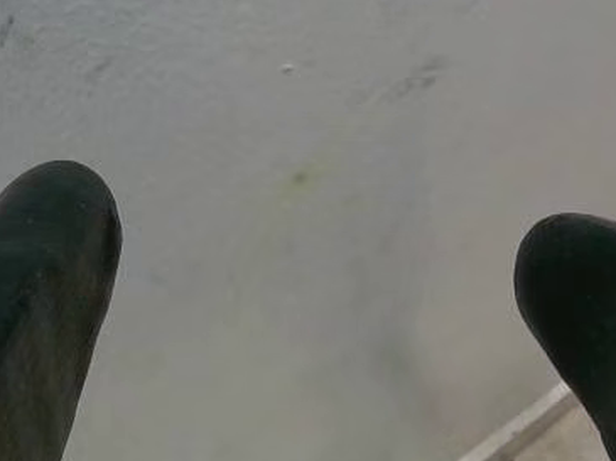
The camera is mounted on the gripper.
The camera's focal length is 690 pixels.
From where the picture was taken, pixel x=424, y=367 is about 0.526 m away.
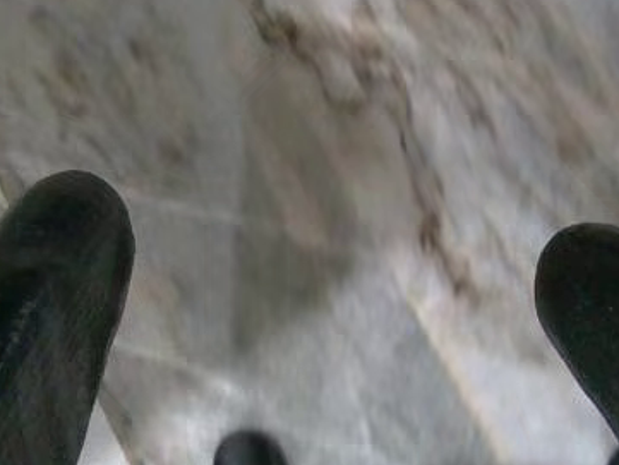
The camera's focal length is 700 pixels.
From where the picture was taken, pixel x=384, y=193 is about 0.707 m away.
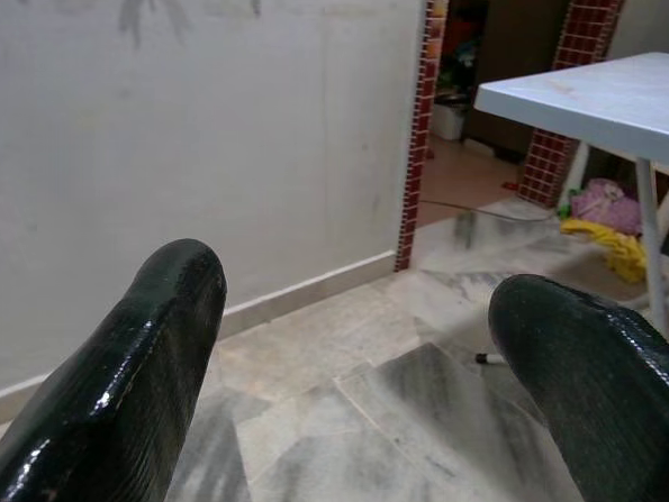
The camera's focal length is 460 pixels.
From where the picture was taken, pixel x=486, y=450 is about 1.031 m away.
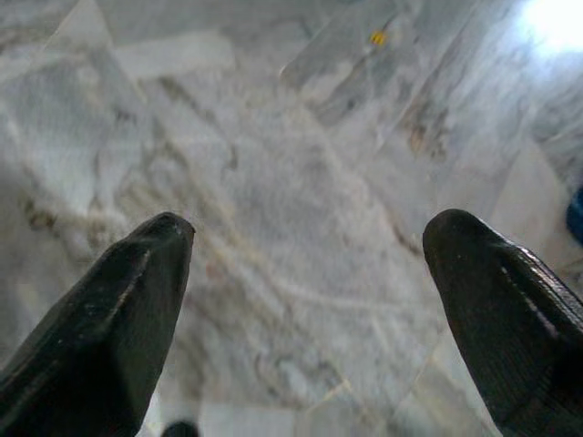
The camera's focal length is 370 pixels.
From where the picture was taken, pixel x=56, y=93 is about 0.774 m away.
